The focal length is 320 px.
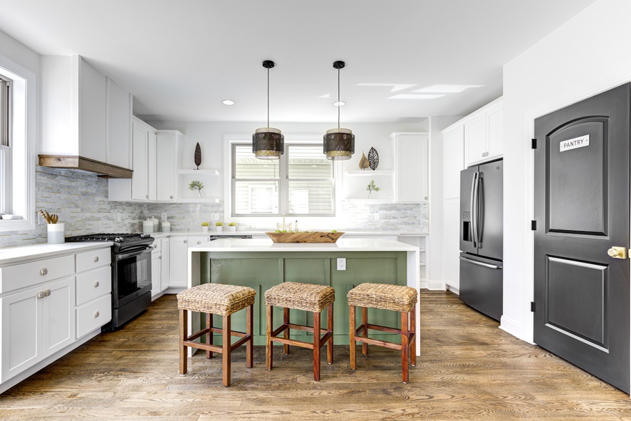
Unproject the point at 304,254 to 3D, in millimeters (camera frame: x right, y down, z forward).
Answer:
(-91, 368, 2738)

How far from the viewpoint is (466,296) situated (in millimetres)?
3947

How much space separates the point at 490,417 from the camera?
184 centimetres

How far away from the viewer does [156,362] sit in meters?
2.51

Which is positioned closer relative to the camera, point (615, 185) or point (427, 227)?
point (615, 185)

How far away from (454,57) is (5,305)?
3.95m

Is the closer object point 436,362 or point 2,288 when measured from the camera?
point 2,288

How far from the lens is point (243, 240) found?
2.92 meters

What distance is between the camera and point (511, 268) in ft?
10.0

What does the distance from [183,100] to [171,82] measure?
0.59 m

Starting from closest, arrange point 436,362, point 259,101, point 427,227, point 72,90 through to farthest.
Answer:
point 436,362 → point 72,90 → point 259,101 → point 427,227

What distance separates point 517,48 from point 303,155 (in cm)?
325

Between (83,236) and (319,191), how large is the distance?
3245mm

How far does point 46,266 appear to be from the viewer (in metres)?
2.34

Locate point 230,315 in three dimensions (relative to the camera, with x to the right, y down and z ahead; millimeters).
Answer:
(-566, 696, 2146)

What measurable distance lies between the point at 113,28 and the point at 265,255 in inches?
84.6

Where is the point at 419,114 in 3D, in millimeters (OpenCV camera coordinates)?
(1532, -1415, 4770)

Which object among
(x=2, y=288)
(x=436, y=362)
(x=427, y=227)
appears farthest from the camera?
(x=427, y=227)

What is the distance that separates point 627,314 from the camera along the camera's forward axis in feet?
6.58

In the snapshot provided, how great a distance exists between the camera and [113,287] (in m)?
3.17

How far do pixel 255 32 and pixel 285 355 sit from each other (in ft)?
8.57

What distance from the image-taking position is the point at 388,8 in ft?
7.53

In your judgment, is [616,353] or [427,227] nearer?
[616,353]
